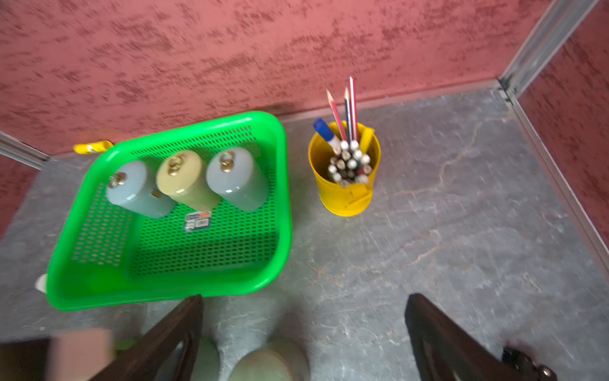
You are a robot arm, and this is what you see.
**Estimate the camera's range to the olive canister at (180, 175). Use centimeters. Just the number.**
34.5

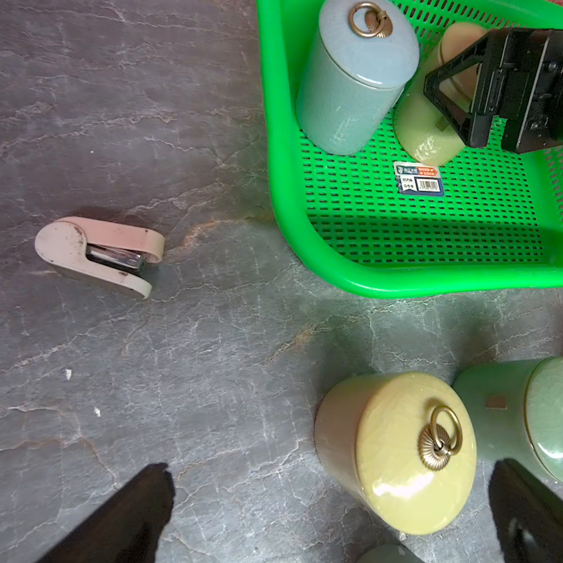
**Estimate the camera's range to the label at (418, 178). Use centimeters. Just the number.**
34.2

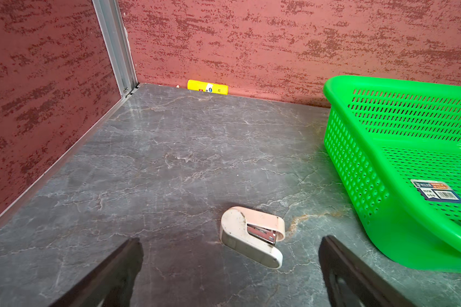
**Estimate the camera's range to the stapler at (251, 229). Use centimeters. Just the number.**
18.5

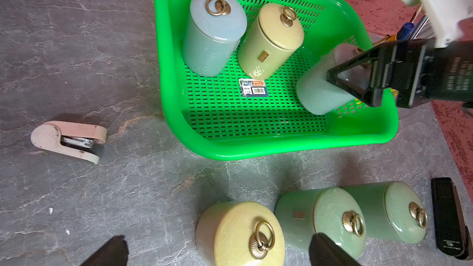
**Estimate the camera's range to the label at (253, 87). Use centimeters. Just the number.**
35.1

